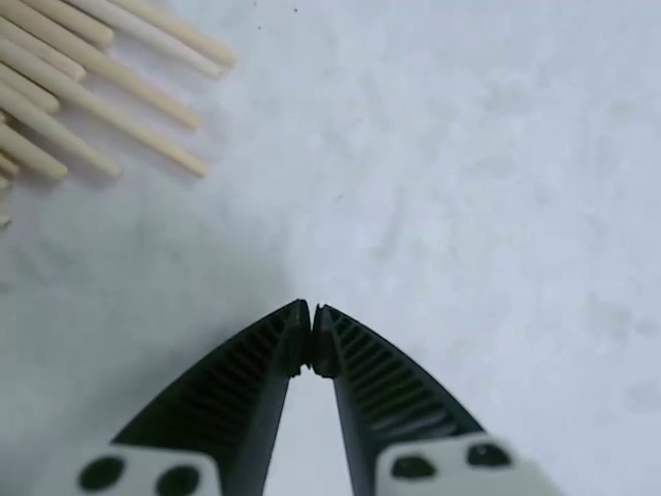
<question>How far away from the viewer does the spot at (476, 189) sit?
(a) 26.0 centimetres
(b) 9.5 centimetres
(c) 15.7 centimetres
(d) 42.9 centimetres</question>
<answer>c</answer>
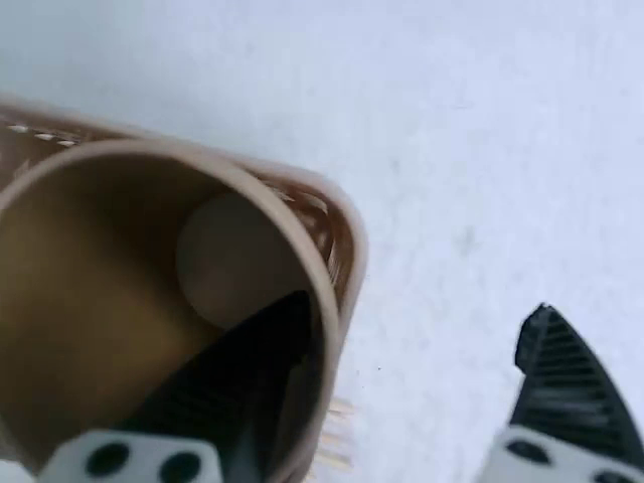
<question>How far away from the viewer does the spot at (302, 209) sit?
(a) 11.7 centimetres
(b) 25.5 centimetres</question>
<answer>b</answer>
